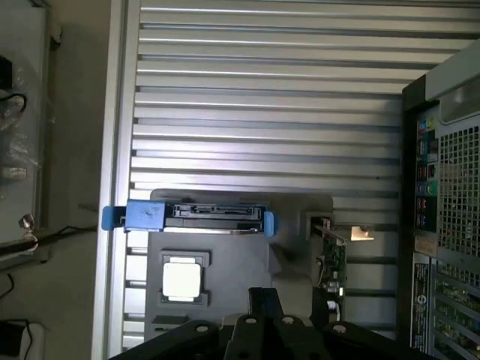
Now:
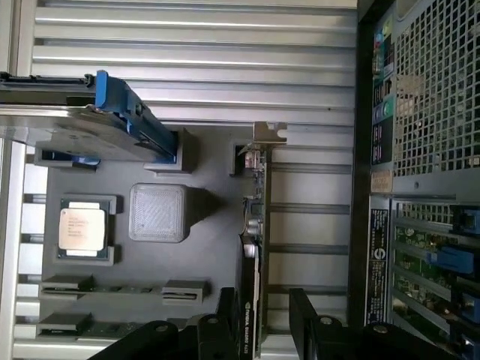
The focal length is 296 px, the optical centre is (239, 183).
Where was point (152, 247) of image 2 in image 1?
[235, 293]
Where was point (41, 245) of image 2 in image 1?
[143, 290]
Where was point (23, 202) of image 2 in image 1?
[127, 254]
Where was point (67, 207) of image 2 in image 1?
[169, 262]
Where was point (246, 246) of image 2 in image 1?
[328, 302]
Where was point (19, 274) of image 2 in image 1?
[124, 313]
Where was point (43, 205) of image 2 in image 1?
[144, 257]
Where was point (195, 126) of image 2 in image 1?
[268, 193]
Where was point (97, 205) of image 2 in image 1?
[193, 260]
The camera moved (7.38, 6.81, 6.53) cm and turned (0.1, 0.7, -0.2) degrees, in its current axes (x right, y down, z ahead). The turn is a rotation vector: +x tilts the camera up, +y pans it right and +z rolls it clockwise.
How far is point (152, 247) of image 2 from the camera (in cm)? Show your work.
Match in image 1: (235, 293)
Lens distortion: small
Corrected for the turn = (235, 293) rotated by (-0.1, -0.7, 0.2) degrees = (231, 294)
Disparity in x = 231 - 152 = 79 px
Pixels from centre = 231 - 239 = -8 px
Depth = (focal length · move right - pixels from centre · move ahead) / disparity = (296 · 7.38 - (-8) · 6.53) / 79 = (2184.48 - (-52.24)) / 79 = 2236.72 / 79 = 28.3 cm
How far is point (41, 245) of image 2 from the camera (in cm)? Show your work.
Match in image 1: (143, 290)
Lens distortion: small
Corrected for the turn = (143, 290) rotated by (-0.1, -0.7, 0.2) degrees = (139, 291)
Disparity in x = 139 - 41 = 98 px
Pixels from centre = 139 - 239 = -100 px
Depth = (focal length · move right - pixels from centre · move ahead) / disparity = (296 · 7.38 - (-100) · 6.53) / 98 = (2184.48 - (-653)) / 98 = 2837.48 / 98 = 29.0 cm
